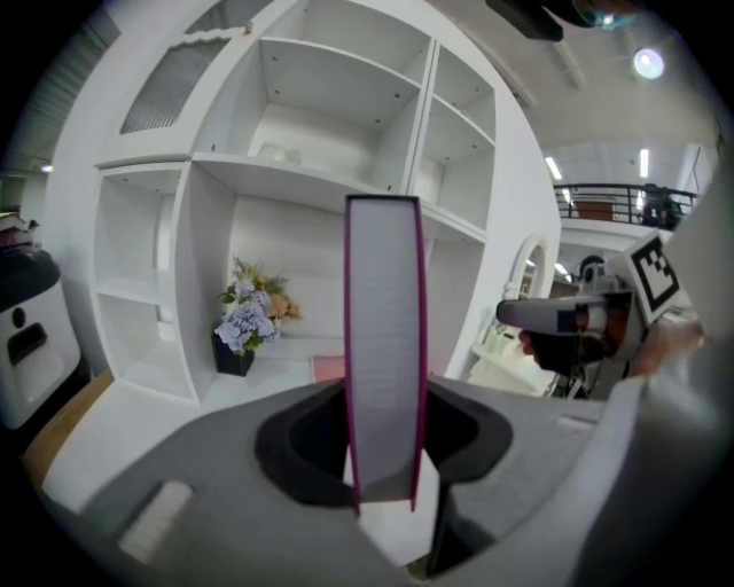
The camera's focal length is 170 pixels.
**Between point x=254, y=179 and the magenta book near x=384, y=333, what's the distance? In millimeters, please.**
394 mm

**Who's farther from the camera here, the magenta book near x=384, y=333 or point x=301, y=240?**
Point x=301, y=240

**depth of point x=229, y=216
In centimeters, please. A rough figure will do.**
37 cm

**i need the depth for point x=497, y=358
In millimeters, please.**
802 mm

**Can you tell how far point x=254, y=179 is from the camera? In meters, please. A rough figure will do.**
0.27 m

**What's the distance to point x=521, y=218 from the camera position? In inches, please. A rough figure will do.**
34 in

